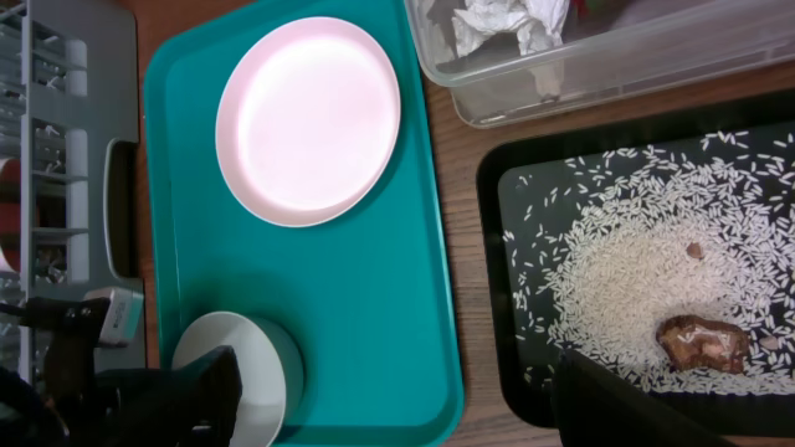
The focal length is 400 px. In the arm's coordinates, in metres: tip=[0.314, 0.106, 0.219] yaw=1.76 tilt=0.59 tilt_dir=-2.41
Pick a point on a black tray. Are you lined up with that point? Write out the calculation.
Black tray: at (758, 415)
Spot straight below the gripper: (491, 287)
Error right in the picture ≈ 0.158 m
Error up in the picture ≈ -0.073 m
Picture right, in the arm's axes = (cos(yaw), sin(yaw)) = (cos(1.76), sin(1.76)) = (-0.188, 0.982)
Picture up, in the arm's axes = (-sin(yaw), cos(yaw)) = (-0.982, -0.188)
Move = error right * picture right + error up * picture up = 0.158 * (-0.188, 0.982) + (-0.073) * (-0.982, -0.188) = (0.042, 0.169) m
Goal = tip + move = (0.314, 0.106) + (0.042, 0.169) = (0.356, 0.275) m
Distance to move = sqrt(0.042^2 + 0.169^2) = 0.174 m
Lined up (within 0.02 m)? 0.174 >= 0.02, so no
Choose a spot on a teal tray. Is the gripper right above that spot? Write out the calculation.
Teal tray: at (343, 278)
Spot straight below the gripper: (491, 287)
Error right in the picture ≈ -0.127 m
Error up in the picture ≈ 0.003 m
Picture right, in the arm's axes = (cos(yaw), sin(yaw)) = (cos(1.76), sin(1.76)) = (-0.188, 0.982)
Picture up, in the arm's axes = (-sin(yaw), cos(yaw)) = (-0.982, -0.188)
Move = error right * picture right + error up * picture up = -0.127 * (-0.188, 0.982) + 0.003 * (-0.982, -0.188) = (0.021, -0.125) m
Goal = tip + move = (0.314, 0.106) + (0.021, -0.125) = (0.335, -0.019) m
Distance to move = sqrt(0.021^2 + (-0.125)^2) = 0.127 m
Lined up (within 0.02 m)? 0.127 >= 0.02, so no
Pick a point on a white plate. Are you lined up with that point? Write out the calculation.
White plate: at (307, 123)
Spot straight below the gripper: (491, 287)
Error right in the picture ≈ -0.163 m
Error up in the picture ≈ 0.143 m
Picture right, in the arm's axes = (cos(yaw), sin(yaw)) = (cos(1.76), sin(1.76)) = (-0.188, 0.982)
Picture up, in the arm's axes = (-sin(yaw), cos(yaw)) = (-0.982, -0.188)
Move = error right * picture right + error up * picture up = -0.163 * (-0.188, 0.982) + 0.143 * (-0.982, -0.188) = (-0.110, -0.187) m
Goal = tip + move = (0.314, 0.106) + (-0.110, -0.187) = (0.204, -0.081) m
Distance to move = sqrt((-0.110)^2 + (-0.187)^2) = 0.217 m
Lined up (within 0.02 m)? 0.217 >= 0.02, so no
